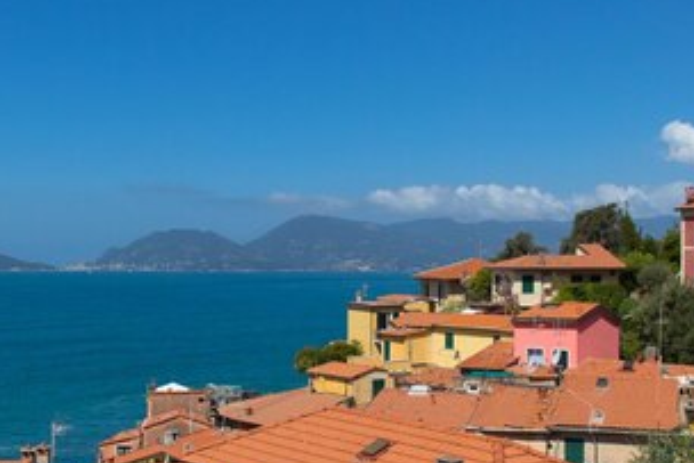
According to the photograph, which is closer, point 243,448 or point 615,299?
point 243,448

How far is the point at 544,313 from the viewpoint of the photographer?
47551 millimetres

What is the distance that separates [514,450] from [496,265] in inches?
1916

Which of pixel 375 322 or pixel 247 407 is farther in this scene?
pixel 375 322

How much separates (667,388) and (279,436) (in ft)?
44.9

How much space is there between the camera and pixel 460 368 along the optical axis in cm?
4609

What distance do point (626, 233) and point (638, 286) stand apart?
14.7 metres

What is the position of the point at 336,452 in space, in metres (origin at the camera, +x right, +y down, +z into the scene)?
(-0.20, 4.25, 16.84)

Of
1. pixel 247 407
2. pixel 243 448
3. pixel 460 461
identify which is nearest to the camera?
pixel 460 461

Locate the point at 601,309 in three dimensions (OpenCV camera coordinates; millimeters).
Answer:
(13382, 4161, 47768)

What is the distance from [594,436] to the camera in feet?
83.9

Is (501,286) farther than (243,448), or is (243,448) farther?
(501,286)

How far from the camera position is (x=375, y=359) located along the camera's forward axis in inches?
2211

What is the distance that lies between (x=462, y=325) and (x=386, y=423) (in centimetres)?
3741

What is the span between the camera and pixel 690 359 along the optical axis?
4181 centimetres

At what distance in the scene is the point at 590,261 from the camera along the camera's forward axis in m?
58.6

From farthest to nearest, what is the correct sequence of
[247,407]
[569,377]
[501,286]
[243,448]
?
1. [501,286]
2. [247,407]
3. [569,377]
4. [243,448]

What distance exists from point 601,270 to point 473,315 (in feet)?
29.8

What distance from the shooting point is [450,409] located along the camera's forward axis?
101ft

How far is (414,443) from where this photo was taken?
16.4 meters

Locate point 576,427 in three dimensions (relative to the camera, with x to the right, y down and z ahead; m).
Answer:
(6.61, 5.71, 25.93)

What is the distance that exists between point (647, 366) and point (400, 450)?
19.0m

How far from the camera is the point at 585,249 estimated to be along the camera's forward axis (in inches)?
2460
